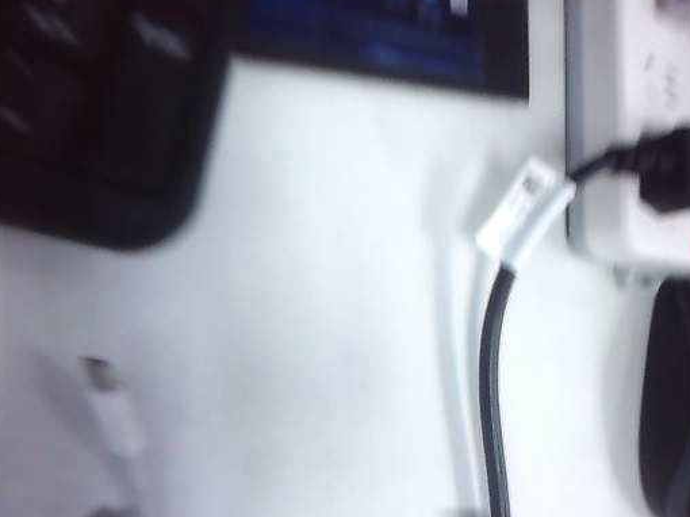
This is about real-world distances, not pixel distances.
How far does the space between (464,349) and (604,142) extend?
0.099 m

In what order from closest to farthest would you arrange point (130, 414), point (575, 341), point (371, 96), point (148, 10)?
point (148, 10)
point (130, 414)
point (371, 96)
point (575, 341)

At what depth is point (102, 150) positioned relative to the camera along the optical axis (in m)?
0.123

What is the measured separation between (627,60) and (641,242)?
7.2 cm

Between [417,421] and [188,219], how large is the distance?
0.110m

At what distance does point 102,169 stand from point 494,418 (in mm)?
148

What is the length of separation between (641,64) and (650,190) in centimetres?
5.4

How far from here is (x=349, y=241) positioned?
0.645 feet

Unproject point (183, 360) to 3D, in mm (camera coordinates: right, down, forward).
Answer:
(-43, 27, 164)

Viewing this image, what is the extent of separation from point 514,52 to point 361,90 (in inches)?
2.74

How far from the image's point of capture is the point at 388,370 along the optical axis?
20.0 centimetres

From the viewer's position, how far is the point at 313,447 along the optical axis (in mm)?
182

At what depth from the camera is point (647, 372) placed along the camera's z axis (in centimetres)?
27.1

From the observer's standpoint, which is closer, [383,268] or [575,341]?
[383,268]

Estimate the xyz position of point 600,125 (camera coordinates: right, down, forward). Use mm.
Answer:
(100, -52, 243)

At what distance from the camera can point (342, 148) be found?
0.653 ft

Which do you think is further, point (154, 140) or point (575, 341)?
point (575, 341)

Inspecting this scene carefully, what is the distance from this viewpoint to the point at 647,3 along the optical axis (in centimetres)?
25.4

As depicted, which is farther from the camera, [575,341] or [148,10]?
[575,341]

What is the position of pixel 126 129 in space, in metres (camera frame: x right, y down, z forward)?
(-0.044, -0.026, 0.125)

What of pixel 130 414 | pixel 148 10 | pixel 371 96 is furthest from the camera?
pixel 371 96

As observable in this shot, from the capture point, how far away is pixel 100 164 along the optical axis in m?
0.123

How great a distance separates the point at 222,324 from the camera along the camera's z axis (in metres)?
0.171
